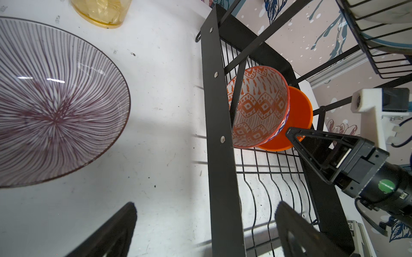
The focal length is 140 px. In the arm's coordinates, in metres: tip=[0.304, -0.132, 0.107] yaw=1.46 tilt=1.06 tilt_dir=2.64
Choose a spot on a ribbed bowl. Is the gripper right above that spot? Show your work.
Ribbed bowl: pixel (56, 100)
Spot straight below the gripper: (156, 207)
Gap right in the picture ~ -0.114 m
Gap up in the picture ~ 0.089 m
Picture right, in the arm's axes = (cos(yaw), sin(yaw)) = (cos(1.46), sin(1.46)) = (0.111, 0.994)
Picture up, in the arm's axes = (-sin(yaw), cos(yaw)) = (-0.994, 0.111)
Move = gap right * picture right + gap up * picture up = -0.114 * (0.111, 0.994) + 0.089 * (-0.994, 0.111) = (-0.101, -0.103) m
Goal = tip + move = (0.304, -0.132) + (-0.101, -0.103) = (0.203, -0.235) m
Distance to move = sqrt((-0.101)**2 + (-0.103)**2) = 0.144 m
Lined up (within 0.02 m)? 0.144 >= 0.02, so no
